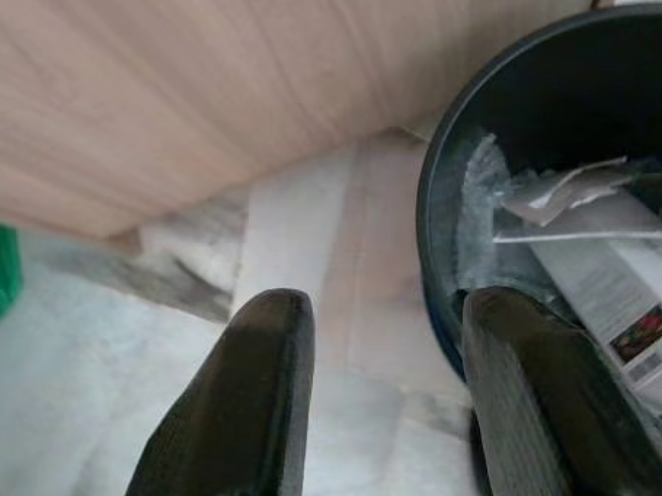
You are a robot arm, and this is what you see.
Give me the range from the camera to the spot at <98, 361>. Give it in cm. Just the number.
Answer:
78.4
Tell me how far into the scene the spot at <246, 378> sits, measured from the camera. Give it in cm. Just the number.
Answer:
6.8
What's the z-distance of the spot at <160, 278> from the camera? Give it in cm. Just the number.
Answer:
77.3
